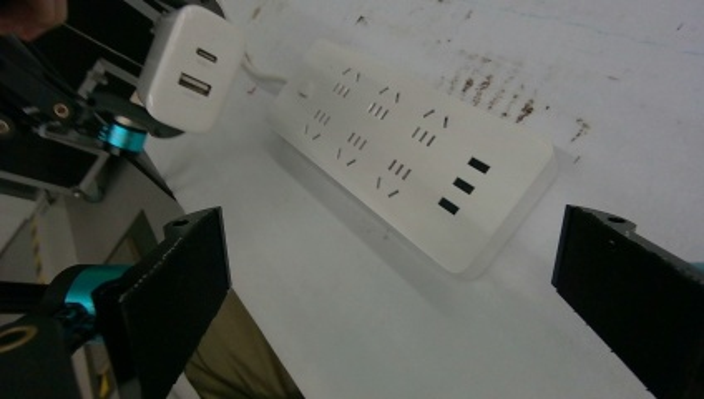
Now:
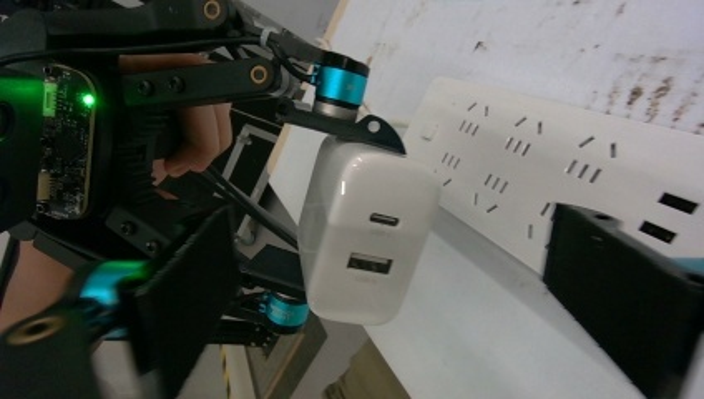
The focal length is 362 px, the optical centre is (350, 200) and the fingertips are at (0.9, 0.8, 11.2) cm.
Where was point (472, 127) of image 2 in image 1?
[344, 90]
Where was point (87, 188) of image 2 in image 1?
out of view
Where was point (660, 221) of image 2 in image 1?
[466, 178]
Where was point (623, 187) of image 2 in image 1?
[448, 151]
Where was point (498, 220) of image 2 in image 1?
[356, 173]
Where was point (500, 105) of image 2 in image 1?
[370, 74]
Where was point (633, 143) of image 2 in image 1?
[460, 119]
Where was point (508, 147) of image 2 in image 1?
[371, 111]
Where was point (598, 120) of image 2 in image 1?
[440, 98]
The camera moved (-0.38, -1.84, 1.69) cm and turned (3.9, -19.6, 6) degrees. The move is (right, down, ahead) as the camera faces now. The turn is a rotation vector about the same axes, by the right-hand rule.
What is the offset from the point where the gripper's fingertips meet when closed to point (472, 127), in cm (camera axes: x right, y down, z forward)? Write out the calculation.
Match in image 1: (344, 90)
Lens distortion: small
Without the rotation = (344, 90) rotated by (-3.9, 19.6, -6) degrees = (460, 107)
Disparity in y = 107 - 127 = -20 px
Pixels from centre = 107 - 200 = -93 px
Depth = (focal length · move down - pixels from centre · move ahead) / disparity = (362 · (-1.84) - (-93) · 1.69) / (-20) = (-666.08 - (-157.17)) / (-20) = -508.91 / (-20) = 25.4 cm
Right of the camera = (x - centre x) · depth / focal length = (472 - 350) · 25.4 / 362 = 8.6 cm
Down from the camera = (y - centre y) · depth / focal length = (127 - 200) · 25.4 / 362 = -5.1 cm
Offset = (right, down, depth) - fingertips = (8.6, -5.1, 25.4) - (0.9, 0.8, 11.2) = (7.7, -5.9, 14.2) cm
Would the fingertips close on that exact spot? no
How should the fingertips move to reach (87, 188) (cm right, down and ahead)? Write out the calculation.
Match in image 1: out of view, so can't triangulate
Depth ≈ 10.2 cm
Right of the camera = (x - centre x) · depth / focal length = (87 - 350) · 10.2 / 362 = -7.4 cm
Down from the camera = (y - centre y) · depth / focal length = (188 - 200) · 10.2 / 362 = -0.3 cm
Offset = (right, down, depth) - fingertips = (-7.4, -0.3, 10.2) - (0.9, 0.8, 11.2) = (-8.3, -1.1, -1.0) cm
Would the fingertips close on that exact spot? no
